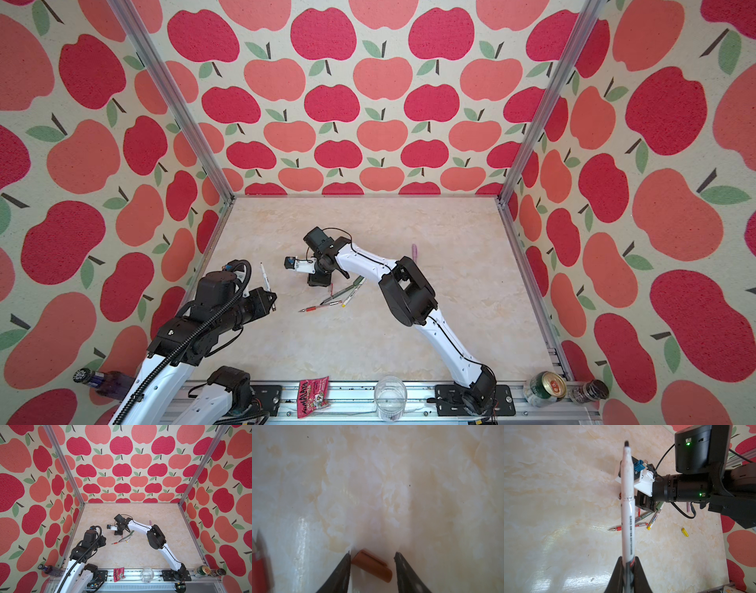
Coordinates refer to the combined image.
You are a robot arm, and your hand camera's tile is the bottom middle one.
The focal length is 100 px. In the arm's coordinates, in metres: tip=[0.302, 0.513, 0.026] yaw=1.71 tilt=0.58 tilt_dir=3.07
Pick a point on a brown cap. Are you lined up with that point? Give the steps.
Brown cap: at (371, 567)
Spot straight below the gripper: (371, 556)
Offset right in the image ≈ 0.001 m
Offset up in the image ≈ -0.009 m
Image right, in the arm's axes = (cos(yaw), sin(yaw)) = (cos(1.71), sin(1.71)) = (-0.139, 0.990)
Image up, in the arm's axes = (-sin(yaw), cos(yaw)) = (-0.990, -0.139)
Move = offset right · image right + offset up · image up = 0.001 · (-0.139, 0.990) + (-0.009) · (-0.990, -0.139) = (0.009, 0.002) m
Target = tip + move = (0.302, 0.513) + (0.009, 0.002) = (0.311, 0.515) m
Distance to move = √(0.009² + 0.002²) = 0.009 m
Lined up (within 0.02 m)? 0.009 < 0.02, so yes
